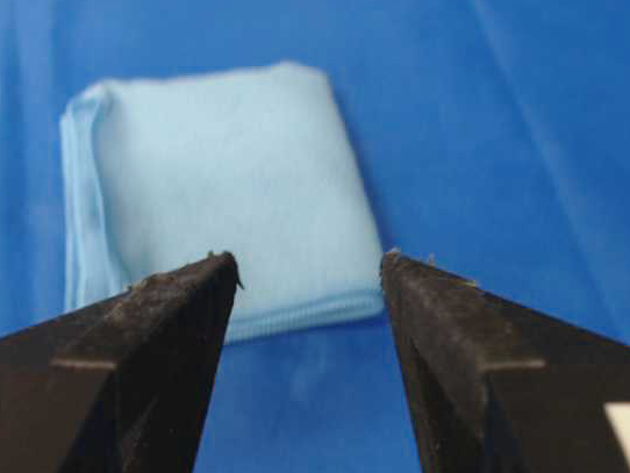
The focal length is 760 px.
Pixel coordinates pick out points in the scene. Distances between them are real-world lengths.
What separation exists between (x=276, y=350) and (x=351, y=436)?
5.3cm

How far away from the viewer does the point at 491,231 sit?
1.267 feet

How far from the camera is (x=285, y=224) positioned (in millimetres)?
371

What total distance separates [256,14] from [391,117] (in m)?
0.112

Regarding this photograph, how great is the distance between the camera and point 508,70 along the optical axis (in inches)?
17.43

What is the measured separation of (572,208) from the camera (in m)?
0.394

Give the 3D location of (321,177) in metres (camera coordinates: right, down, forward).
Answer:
(0.003, -0.030, 0.382)

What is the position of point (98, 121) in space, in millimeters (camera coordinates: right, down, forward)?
(-111, -59, 388)

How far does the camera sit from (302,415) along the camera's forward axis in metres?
0.337

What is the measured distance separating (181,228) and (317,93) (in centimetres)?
10.6

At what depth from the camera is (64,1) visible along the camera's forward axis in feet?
1.527

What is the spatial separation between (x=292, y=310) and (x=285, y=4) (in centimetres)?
21.3

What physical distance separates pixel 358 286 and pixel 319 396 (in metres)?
0.054

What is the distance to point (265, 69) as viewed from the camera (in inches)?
16.30

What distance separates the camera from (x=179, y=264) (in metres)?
0.363

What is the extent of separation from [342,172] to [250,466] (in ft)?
0.493

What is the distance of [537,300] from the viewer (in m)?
0.367

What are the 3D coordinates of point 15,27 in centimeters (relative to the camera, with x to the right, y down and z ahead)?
(-17.9, -12.5, 45.6)
